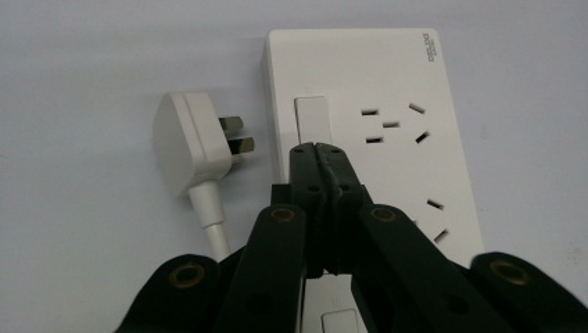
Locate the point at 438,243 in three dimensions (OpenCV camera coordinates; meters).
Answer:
(0.062, 0.033, 0.129)

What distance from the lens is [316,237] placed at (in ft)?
0.265

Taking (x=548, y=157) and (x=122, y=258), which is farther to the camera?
(x=548, y=157)

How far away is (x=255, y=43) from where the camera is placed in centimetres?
15.9

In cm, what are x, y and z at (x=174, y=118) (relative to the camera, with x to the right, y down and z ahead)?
(-4.5, -1.8, 11.2)

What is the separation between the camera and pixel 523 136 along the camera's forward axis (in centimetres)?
17.5

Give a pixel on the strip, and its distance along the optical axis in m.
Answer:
(387,83), 0.138 m

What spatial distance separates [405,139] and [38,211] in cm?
16.4

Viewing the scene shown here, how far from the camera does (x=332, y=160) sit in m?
0.091

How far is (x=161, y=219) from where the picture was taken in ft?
0.446

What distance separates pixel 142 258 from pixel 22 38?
0.118m

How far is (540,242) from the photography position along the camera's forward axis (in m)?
0.165

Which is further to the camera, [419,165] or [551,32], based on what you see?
[551,32]

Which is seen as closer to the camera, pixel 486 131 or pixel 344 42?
pixel 344 42

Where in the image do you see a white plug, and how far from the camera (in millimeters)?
(186, 142), 107 millimeters

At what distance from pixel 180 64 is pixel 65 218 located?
88mm

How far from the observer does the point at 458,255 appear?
0.129 meters

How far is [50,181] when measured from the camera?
132 mm

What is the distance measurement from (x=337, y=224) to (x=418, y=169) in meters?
0.072

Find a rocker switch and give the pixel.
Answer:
[311,120]
